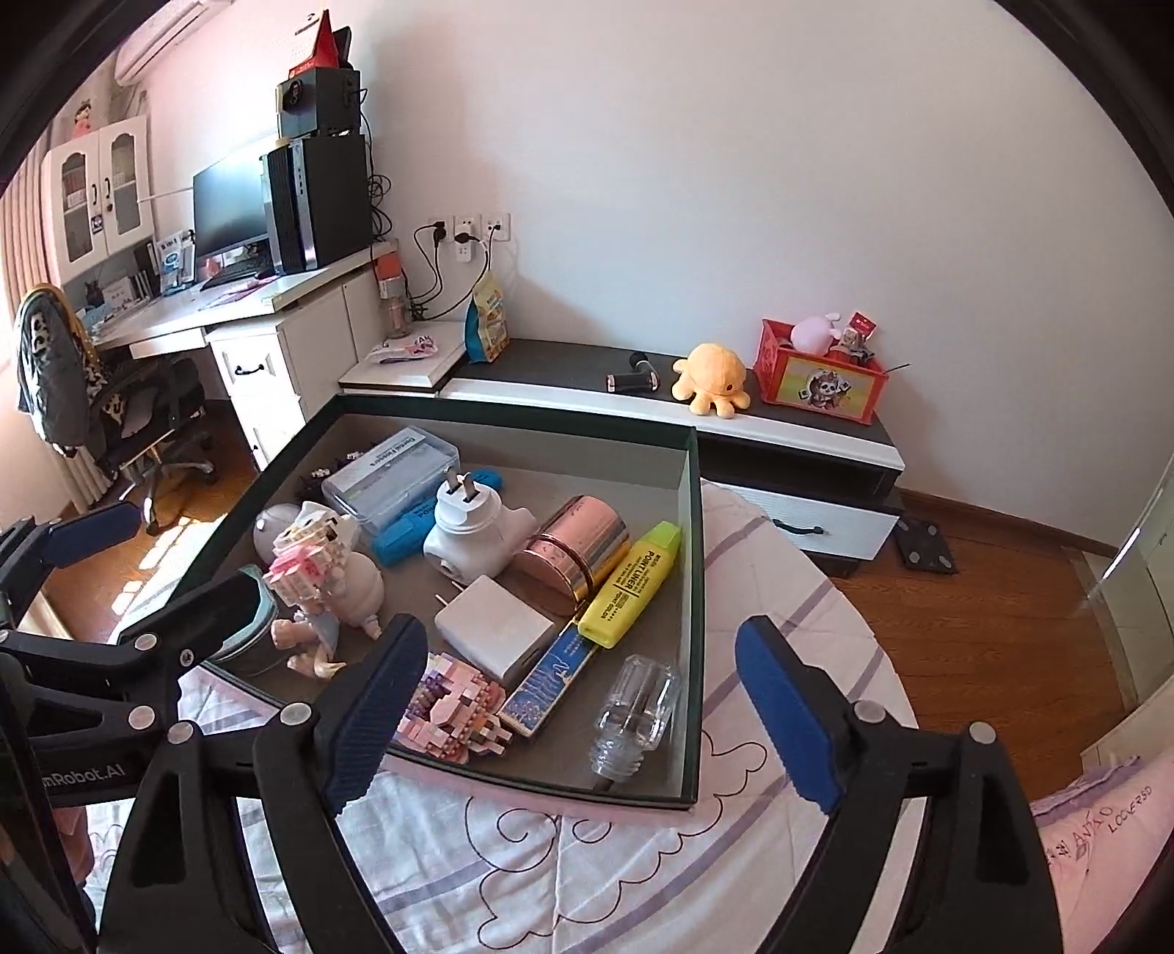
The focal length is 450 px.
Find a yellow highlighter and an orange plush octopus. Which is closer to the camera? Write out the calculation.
Yellow highlighter: at (637, 577), depth ≈ 23.8 cm
Orange plush octopus: at (711, 372), depth ≈ 97.3 cm
Compare the depths: 23.8 < 97.3
Closer to the camera: yellow highlighter
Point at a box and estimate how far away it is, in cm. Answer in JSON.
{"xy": [829, 385], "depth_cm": 99.3}
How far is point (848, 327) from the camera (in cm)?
104.1
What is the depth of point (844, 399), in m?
1.005
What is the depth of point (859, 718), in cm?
6.6
